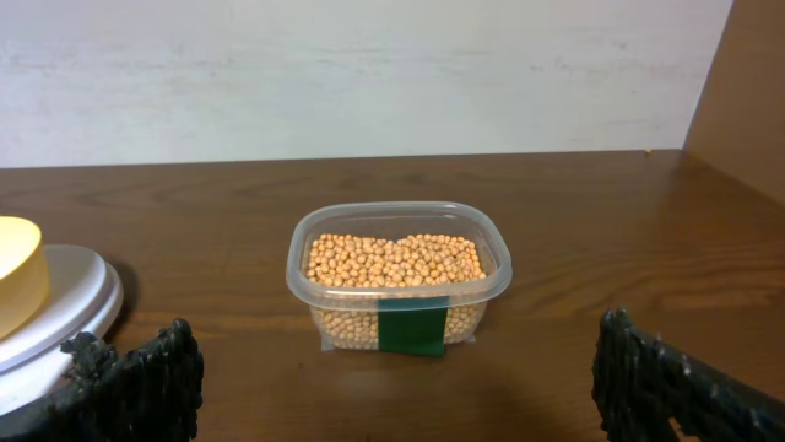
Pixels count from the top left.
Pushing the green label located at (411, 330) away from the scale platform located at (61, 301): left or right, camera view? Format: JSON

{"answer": "right"}

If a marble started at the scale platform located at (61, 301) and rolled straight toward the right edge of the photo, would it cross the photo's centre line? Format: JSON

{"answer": "yes"}

